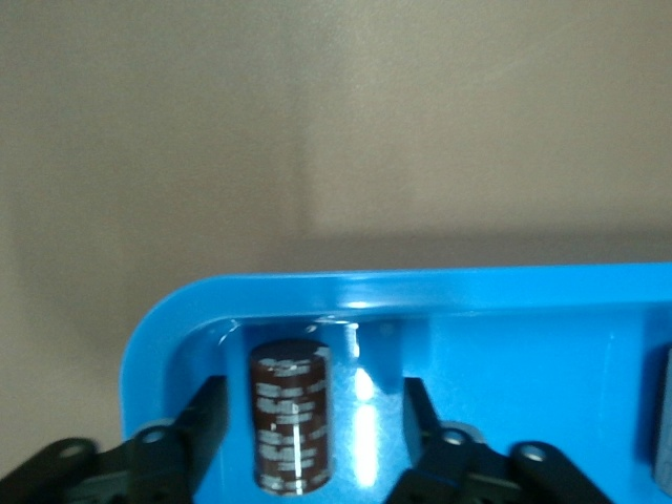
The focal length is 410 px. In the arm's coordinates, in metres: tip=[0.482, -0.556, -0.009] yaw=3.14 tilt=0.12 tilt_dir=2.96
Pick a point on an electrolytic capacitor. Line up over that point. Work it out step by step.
Electrolytic capacitor: pixel (291, 417)
Where the gripper would land: (313, 410)
Gap right in the image ≈ -0.009 m
Gap up in the image ≈ 0.015 m
Image right, in the arm's axes = (cos(yaw), sin(yaw)) = (cos(3.14), sin(3.14)) = (-1.000, 0.002)
Image up, in the arm's axes = (-sin(yaw), cos(yaw)) = (-0.002, -1.000)
Move = gap right × image right + gap up × image up = -0.009 × (-1.000, 0.002) + 0.015 × (-0.002, -1.000) = (0.009, -0.015) m
Target = tip + move = (0.482, -0.556) + (0.009, -0.015) = (0.491, -0.571) m
Length of the move = √(0.009² + (-0.015)²) = 0.017 m
Lined up before the move (within 0.02 m)? 0.017 < 0.02, so yes
